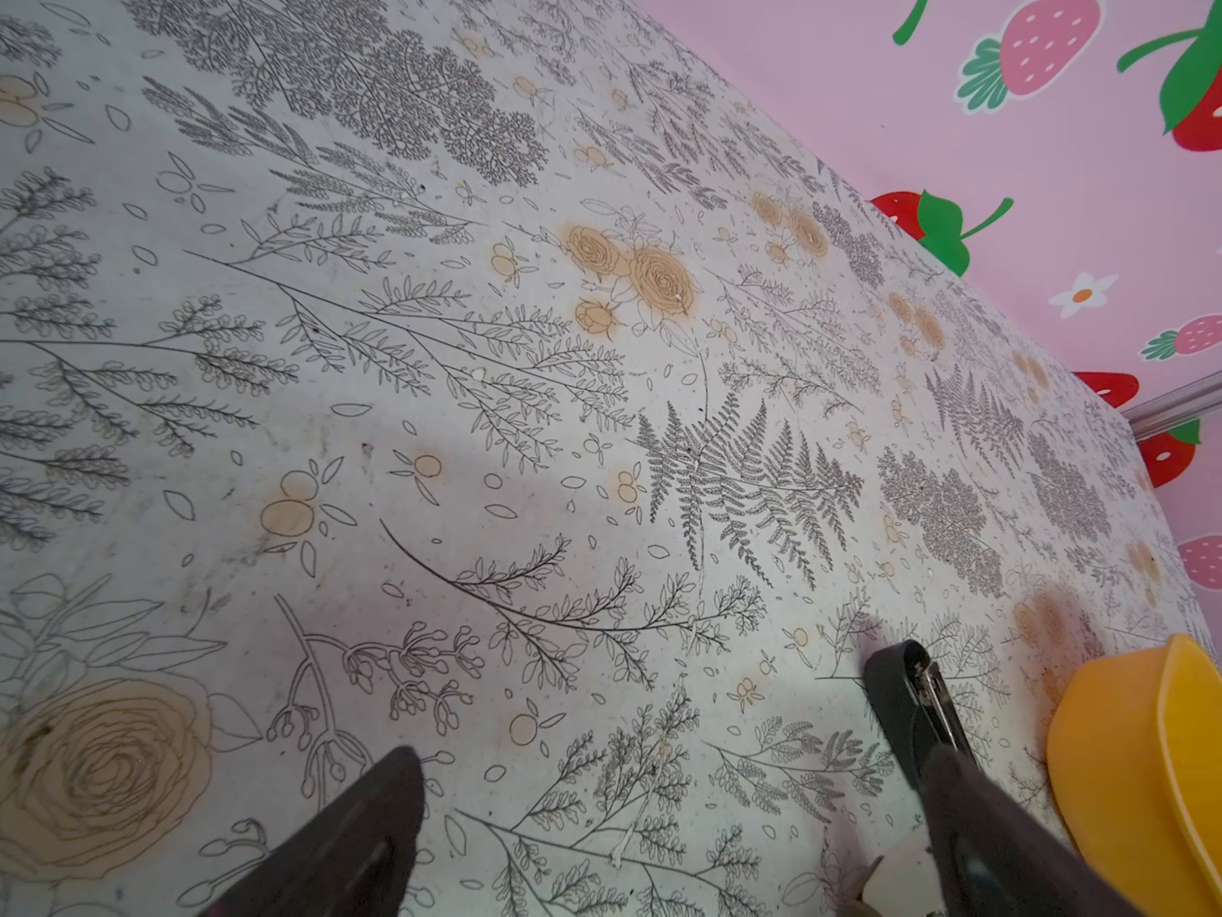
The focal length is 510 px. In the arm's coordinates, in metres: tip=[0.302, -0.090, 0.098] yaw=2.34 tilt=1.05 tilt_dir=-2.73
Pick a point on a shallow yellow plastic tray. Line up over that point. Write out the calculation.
Shallow yellow plastic tray: pixel (1179, 813)
Where the gripper would land: (521, 776)
Gap right in the image ≈ 0.308 m
Gap up in the image ≈ -0.018 m
Image right, in the arm's axes = (cos(yaw), sin(yaw)) = (cos(2.34), sin(2.34)) = (-0.696, 0.718)
Image up, in the arm's axes = (-sin(yaw), cos(yaw)) = (-0.718, -0.696)
Move = gap right × image right + gap up × image up = 0.308 × (-0.696, 0.718) + (-0.018) × (-0.718, -0.696) = (-0.201, 0.234) m
Goal = tip + move = (0.302, -0.090) + (-0.201, 0.234) = (0.101, 0.144) m
Length of the move = √((-0.201)² + 0.234²) = 0.308 m
Lined up before the move (within 0.02 m)? 0.308 ≥ 0.02, so no
